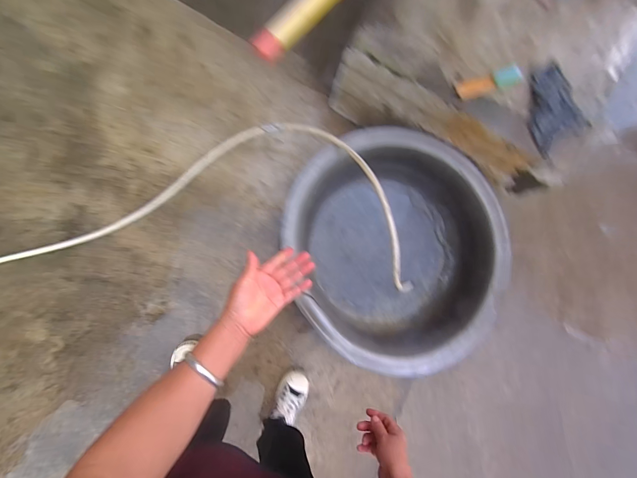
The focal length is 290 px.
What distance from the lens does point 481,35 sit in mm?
887

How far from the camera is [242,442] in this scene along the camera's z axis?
3.358ft

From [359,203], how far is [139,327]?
90.0 cm

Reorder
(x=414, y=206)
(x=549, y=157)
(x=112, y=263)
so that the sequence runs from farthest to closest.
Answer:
(x=414, y=206) > (x=112, y=263) > (x=549, y=157)

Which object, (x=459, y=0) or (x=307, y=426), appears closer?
(x=459, y=0)

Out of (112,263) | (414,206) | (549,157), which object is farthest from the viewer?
(414,206)

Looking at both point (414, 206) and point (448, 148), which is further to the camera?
point (414, 206)

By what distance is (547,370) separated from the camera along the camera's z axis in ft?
3.929

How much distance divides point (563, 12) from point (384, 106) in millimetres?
591

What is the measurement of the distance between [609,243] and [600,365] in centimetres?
62.5

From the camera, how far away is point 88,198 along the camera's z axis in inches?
38.66

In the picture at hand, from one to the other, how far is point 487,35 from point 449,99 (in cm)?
23.9

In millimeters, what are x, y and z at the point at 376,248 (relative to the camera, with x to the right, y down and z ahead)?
(226, 39, 1140)

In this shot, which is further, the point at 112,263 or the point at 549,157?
the point at 112,263

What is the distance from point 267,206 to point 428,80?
0.659 metres

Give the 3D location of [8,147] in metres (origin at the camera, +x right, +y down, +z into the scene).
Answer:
(-0.978, -0.289, 0.918)

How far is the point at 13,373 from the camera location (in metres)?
0.923

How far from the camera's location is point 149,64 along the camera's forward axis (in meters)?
1.051

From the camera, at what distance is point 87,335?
982 mm

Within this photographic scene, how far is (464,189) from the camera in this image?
42.19 inches

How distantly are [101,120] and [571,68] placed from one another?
5.090 ft

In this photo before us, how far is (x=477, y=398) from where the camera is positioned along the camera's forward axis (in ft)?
3.878

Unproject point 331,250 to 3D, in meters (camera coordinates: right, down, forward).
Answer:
(0.050, 0.046, 1.120)
